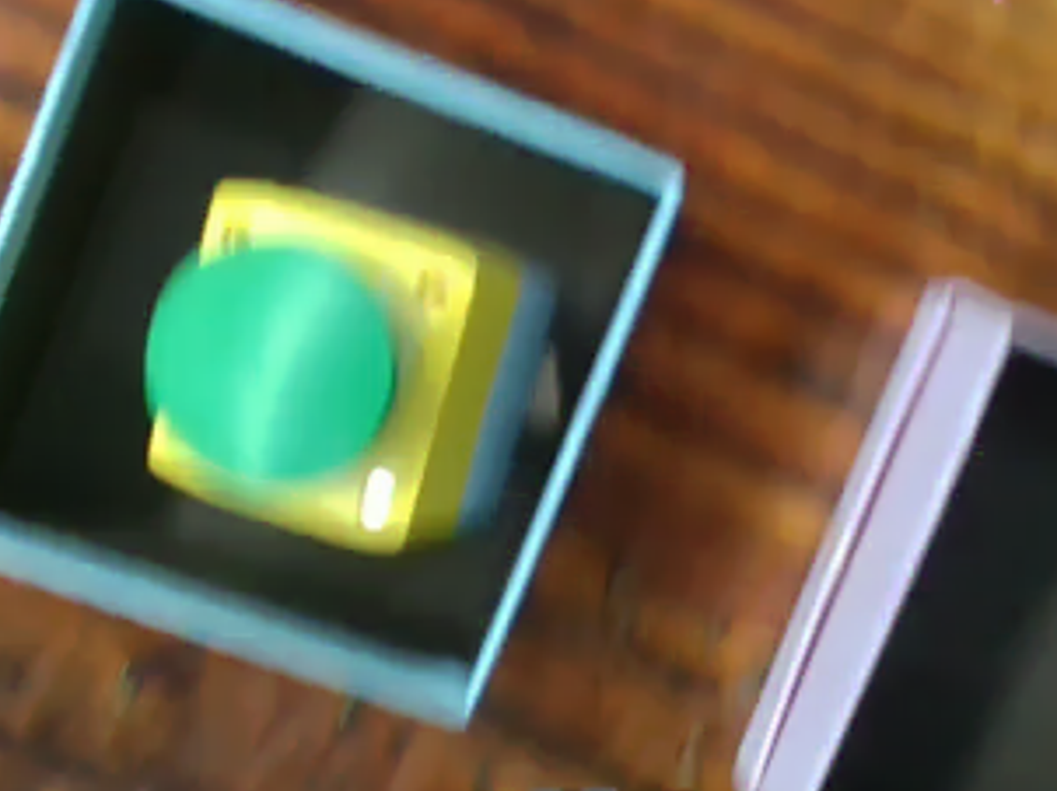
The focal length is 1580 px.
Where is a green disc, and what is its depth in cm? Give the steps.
Position in the image: (267, 330)
Endpoints: (148, 364), (393, 364)
Apparent span = 393 − 148 = 245 px
Physical span ≈ 5.4 cm
Depth = focal length × physical span / apparent span = 1580 × 5.4 / 245 = 34.8 cm
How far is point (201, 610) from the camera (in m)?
0.369
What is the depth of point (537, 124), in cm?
38.3
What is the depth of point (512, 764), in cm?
45.4
